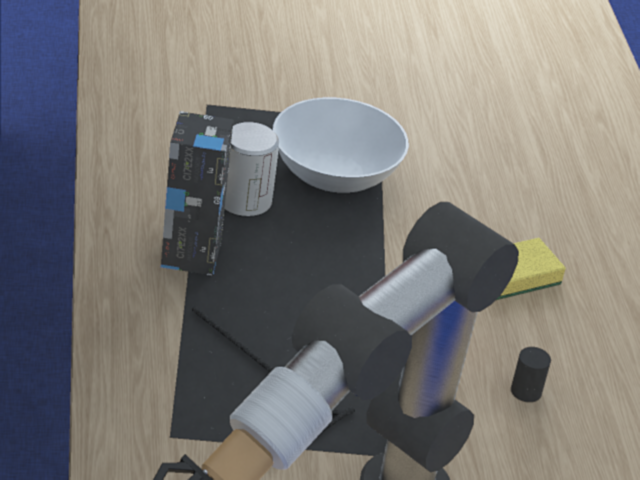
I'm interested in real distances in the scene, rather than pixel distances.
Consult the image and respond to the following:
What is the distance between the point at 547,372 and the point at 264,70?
0.768 m

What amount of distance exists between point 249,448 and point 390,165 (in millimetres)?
868

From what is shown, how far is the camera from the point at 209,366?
6.684 feet

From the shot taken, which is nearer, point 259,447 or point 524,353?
point 259,447

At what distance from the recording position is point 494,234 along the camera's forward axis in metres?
1.660

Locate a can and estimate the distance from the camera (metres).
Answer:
[251,169], 2.222 metres

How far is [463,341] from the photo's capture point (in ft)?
5.650

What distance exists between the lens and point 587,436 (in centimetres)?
202.0

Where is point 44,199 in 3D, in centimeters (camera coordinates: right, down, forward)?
(-54.3, -8.0, 330.5)

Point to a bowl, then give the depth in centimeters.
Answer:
[340,143], 241.9 centimeters

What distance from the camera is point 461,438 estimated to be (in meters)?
1.816

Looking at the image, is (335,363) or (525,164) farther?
(525,164)

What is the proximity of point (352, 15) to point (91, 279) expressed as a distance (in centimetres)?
79.8

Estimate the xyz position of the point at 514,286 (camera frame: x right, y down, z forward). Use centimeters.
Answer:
(25.5, 6.1, 219.8)

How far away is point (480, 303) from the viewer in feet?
5.486

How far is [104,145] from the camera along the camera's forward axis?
7.765 feet

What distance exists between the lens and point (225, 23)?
2.661m

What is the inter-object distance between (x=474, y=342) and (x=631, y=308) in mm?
238

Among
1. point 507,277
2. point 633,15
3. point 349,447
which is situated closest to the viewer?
point 507,277
